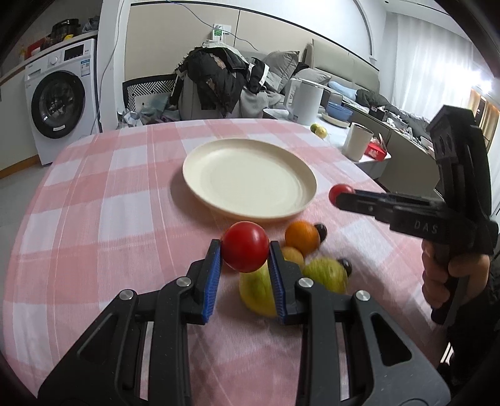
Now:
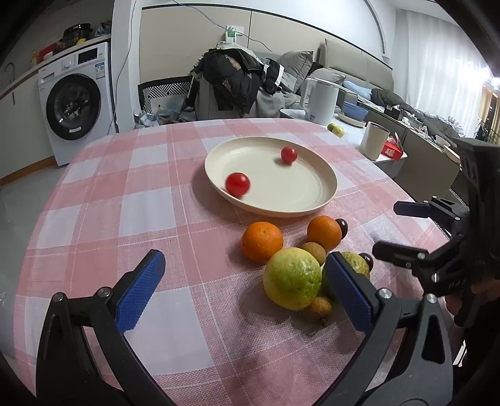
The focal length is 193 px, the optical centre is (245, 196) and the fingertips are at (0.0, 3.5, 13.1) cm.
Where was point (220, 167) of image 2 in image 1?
[198, 170]
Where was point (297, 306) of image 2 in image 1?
[273, 312]
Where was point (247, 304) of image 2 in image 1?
[224, 309]
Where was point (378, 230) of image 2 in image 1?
[359, 233]
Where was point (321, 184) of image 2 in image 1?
[300, 187]
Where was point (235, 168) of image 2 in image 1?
[213, 171]
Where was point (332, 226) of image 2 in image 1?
[309, 231]
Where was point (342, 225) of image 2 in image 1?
[320, 229]
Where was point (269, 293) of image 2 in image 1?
[245, 299]
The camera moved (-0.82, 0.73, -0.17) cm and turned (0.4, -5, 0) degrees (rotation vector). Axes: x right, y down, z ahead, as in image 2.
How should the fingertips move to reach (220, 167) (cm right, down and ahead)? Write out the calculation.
In image 1: (198, 170)
Lens distortion: small
Without the rotation = (198, 170) rotated by (-0.4, 5, 0) degrees = (216, 172)
Shift in y = 172 - 167 = 5 px, too small to triangulate
Depth by eye ~ 33.2 cm
Right of the camera = (x - centre x) * depth / focal length = (220 - 245) * 33.2 / 193 = -4.3 cm
Down from the camera = (y - centre y) * depth / focal length = (167 - 196) * 33.2 / 193 = -5.0 cm
Offset = (right, down, depth) - fingertips = (-4.3, -5.0, 33.2) - (0.0, 3.5, 13.1) = (-4.3, -8.5, 20.1) cm
Between the fingers? no
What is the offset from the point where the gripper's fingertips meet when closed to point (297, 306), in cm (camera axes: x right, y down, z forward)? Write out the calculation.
In image 1: (273, 312)
Lens distortion: too large to triangulate
Depth by eye ~ 14.4 cm
Right of the camera ~ 4.6 cm
Down from the camera ~ 9.6 cm
Offset = (right, down, depth) - fingertips = (4.6, 9.6, 14.4) - (0.0, 3.5, 13.1) = (4.6, 6.1, 1.3) cm
Between the fingers? no
